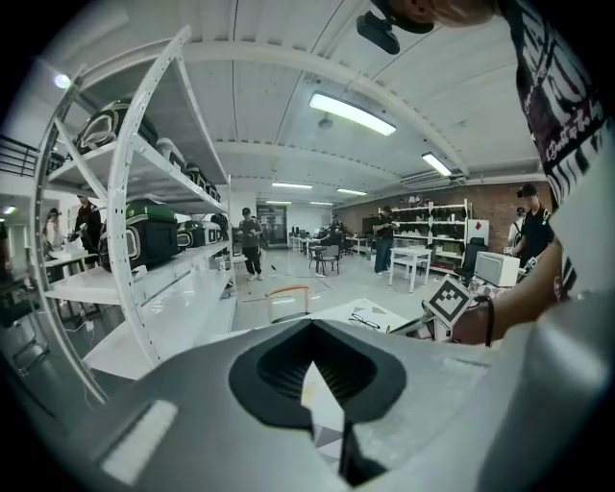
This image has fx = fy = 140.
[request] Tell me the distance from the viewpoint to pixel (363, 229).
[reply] 4.8 m.
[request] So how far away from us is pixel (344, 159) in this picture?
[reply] 3.1 m.
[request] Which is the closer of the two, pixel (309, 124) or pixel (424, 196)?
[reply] Pixel (309, 124).
